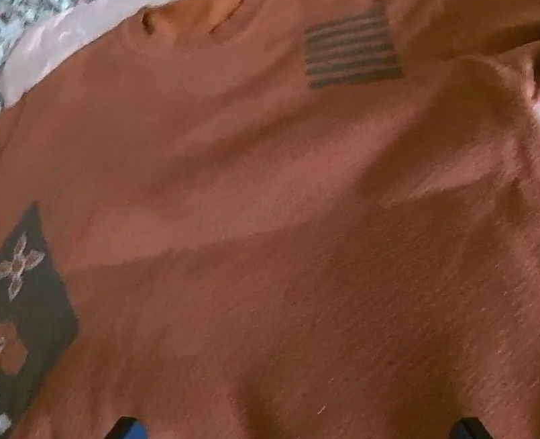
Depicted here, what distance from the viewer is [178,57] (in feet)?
1.137

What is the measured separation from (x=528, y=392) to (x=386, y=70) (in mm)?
215

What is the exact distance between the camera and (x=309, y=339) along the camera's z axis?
0.173m

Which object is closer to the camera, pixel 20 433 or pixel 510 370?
pixel 510 370

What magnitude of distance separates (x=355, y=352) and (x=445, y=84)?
6.15 inches

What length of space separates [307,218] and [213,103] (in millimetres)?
136

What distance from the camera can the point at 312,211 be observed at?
0.694ft

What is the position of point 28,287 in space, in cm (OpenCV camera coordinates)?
(-17.4, 4.0, 25.8)

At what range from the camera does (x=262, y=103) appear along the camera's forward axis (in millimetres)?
279

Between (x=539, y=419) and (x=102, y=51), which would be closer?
(x=539, y=419)

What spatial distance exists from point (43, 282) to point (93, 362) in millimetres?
88

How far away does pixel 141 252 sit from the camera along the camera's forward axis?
237 mm

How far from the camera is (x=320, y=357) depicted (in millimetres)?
165

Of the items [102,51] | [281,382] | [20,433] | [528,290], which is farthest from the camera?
[102,51]

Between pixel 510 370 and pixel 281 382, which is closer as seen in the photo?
pixel 510 370

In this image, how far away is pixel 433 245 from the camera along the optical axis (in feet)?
0.544

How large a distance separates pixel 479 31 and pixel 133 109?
266mm

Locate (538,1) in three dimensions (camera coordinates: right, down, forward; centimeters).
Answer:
(17.6, -16.5, 21.4)

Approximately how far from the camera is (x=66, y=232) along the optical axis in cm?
27.2

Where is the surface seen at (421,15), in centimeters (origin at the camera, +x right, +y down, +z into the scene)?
(10.7, -15.9, 26.9)

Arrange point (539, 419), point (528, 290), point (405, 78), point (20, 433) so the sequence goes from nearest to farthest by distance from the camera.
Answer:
point (539, 419)
point (528, 290)
point (20, 433)
point (405, 78)

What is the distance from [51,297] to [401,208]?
0.220 meters

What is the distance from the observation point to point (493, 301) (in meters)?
0.141
